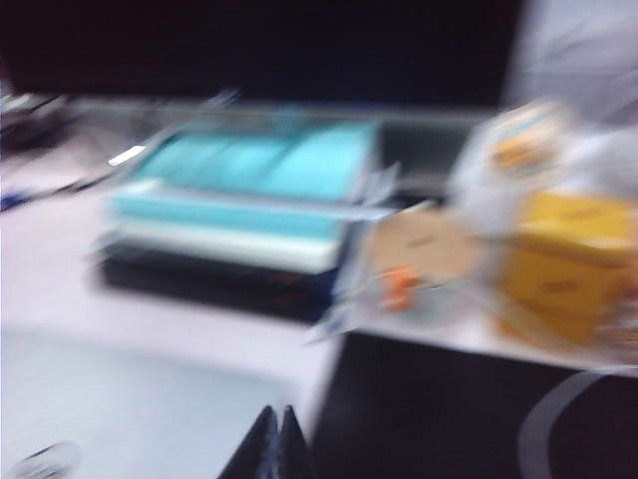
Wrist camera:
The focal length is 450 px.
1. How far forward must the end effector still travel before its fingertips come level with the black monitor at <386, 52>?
~12.9 in
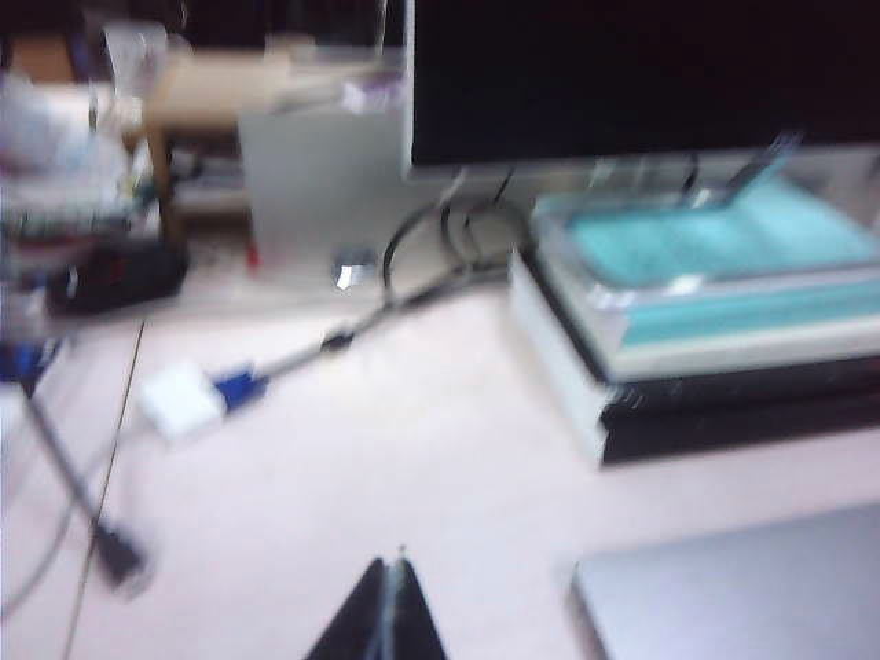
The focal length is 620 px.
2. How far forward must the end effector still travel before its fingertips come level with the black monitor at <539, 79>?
~12.5 in
